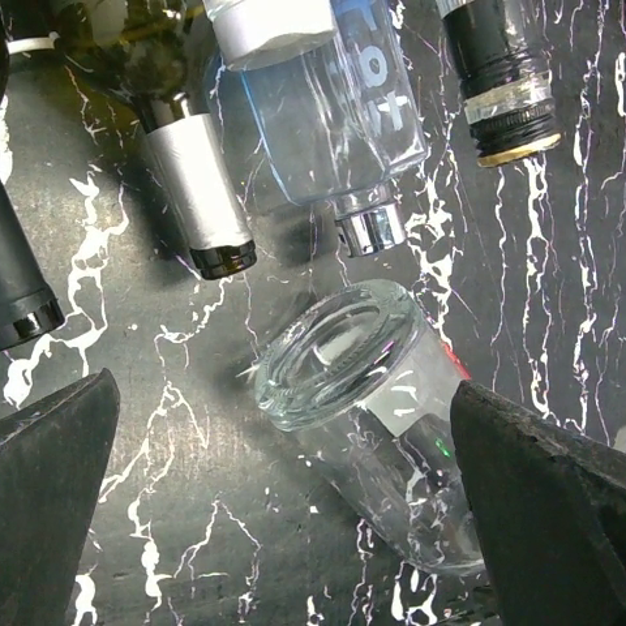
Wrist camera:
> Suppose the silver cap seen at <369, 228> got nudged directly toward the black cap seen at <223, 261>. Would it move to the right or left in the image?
Left
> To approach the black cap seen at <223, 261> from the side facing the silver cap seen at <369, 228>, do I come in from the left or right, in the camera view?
Right
